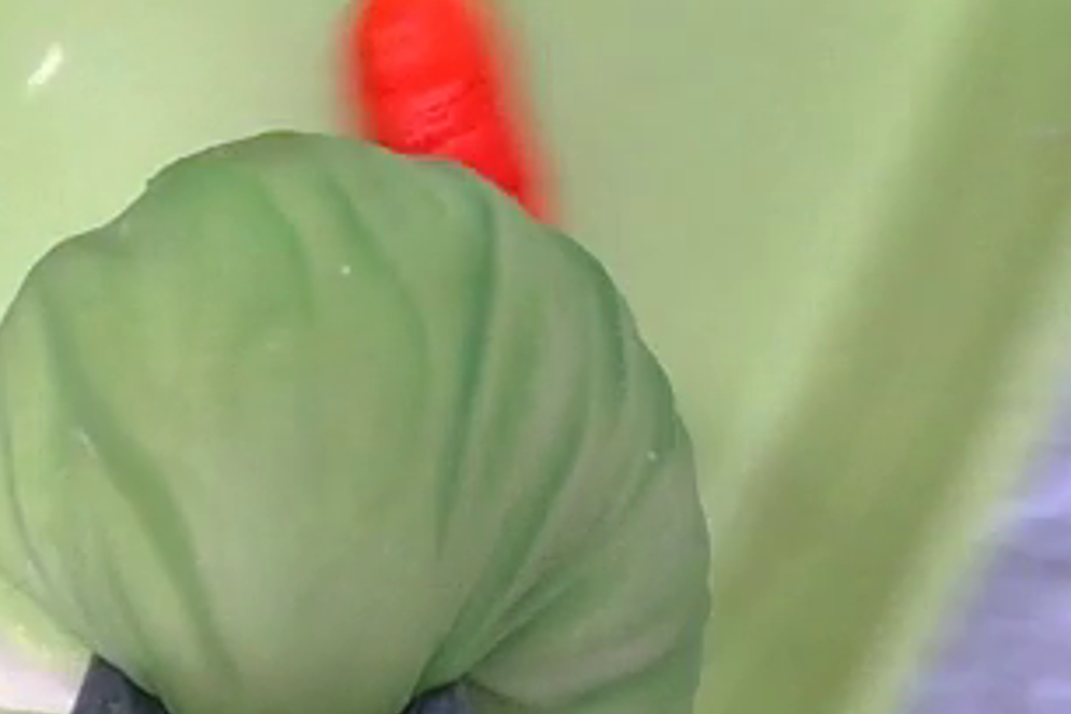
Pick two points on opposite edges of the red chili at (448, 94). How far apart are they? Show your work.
Real size ≈ 3.3 cm
Opposite edges: (362, 119), (510, 77)
Apparent size = √((510 - 362)² + (119 - 77)²) = 154 px
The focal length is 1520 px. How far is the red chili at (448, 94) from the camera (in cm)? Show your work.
Distance from the camera = focal length × real size / apparent size = 1520 × 3.3 / 154 = 32.6 cm
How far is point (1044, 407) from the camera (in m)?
0.286
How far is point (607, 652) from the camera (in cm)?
13.7
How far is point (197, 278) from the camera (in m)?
0.127
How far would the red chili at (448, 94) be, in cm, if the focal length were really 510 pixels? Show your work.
Distance from the camera = focal length × real size / apparent size = 510 × 3.3 / 154 = 10.9 cm
